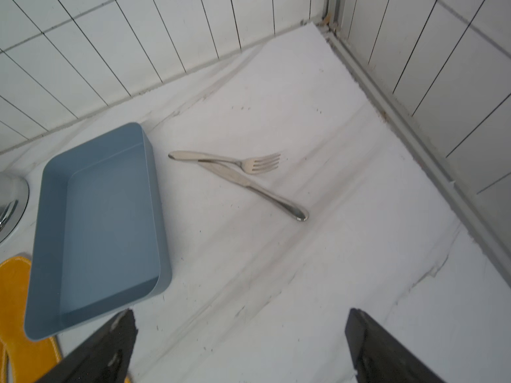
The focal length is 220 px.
The forward offset of the fork from the gripper's fingertips along the gripper's pointing direction is 25.9 centimeters.
Compared with the fingertips, the shallow blue-grey plastic storage box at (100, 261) sits off to the side by 21.2 centimeters left.
The left/right gap between the gripper fingers and the fork measures 1.5 centimeters right.
